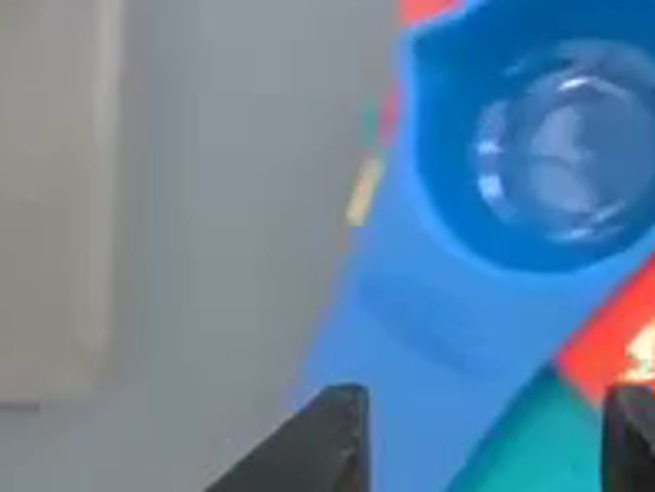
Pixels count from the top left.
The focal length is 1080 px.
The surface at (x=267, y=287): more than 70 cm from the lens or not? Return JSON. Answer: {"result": false}
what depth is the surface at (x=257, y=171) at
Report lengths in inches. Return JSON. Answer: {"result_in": 12.2}
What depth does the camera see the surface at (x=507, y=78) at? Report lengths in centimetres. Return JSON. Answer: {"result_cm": 19.4}
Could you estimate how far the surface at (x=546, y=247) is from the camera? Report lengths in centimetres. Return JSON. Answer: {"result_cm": 18.2}
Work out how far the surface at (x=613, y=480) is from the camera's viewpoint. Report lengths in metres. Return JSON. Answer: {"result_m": 0.099}
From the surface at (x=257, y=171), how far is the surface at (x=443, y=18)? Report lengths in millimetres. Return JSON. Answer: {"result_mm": 128}
